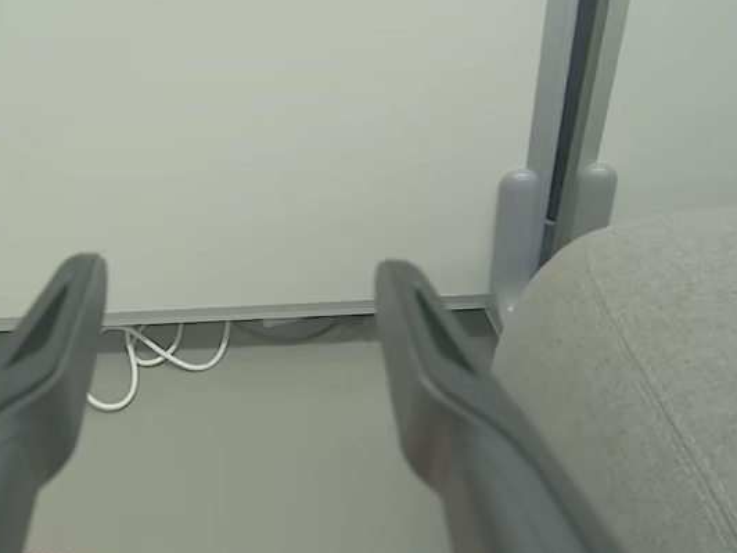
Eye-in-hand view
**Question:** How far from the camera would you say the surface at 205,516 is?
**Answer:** 66.7 centimeters

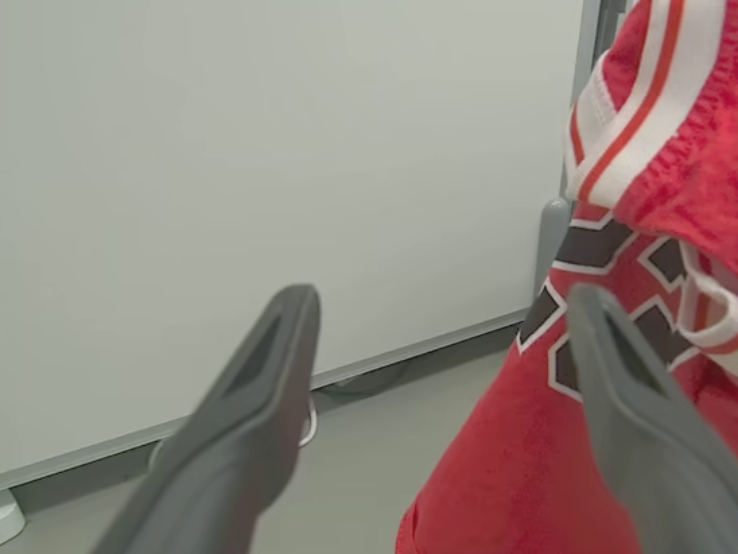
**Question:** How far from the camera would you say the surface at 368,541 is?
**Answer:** 69.7 centimeters

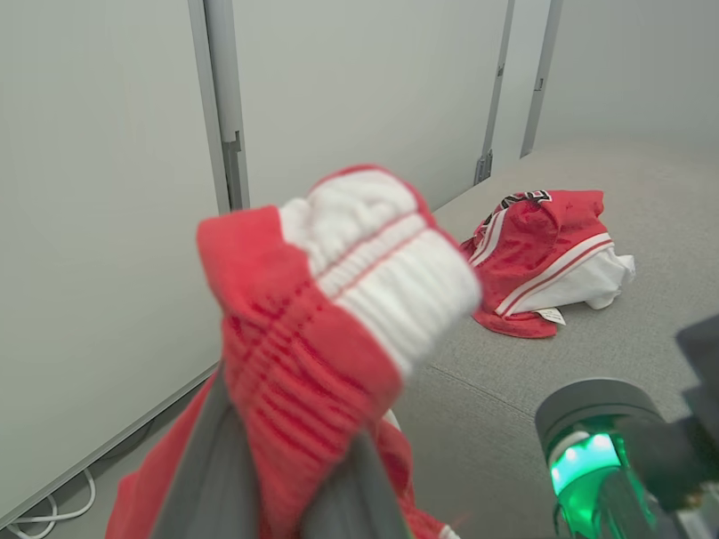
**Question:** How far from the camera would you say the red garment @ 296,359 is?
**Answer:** 5.8 centimeters

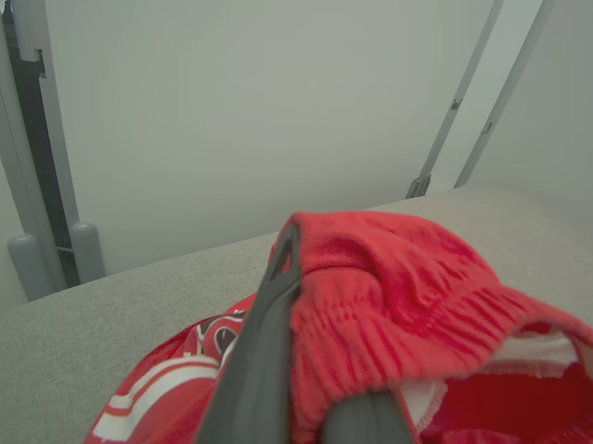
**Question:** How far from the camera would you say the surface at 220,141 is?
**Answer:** 55.6 centimeters

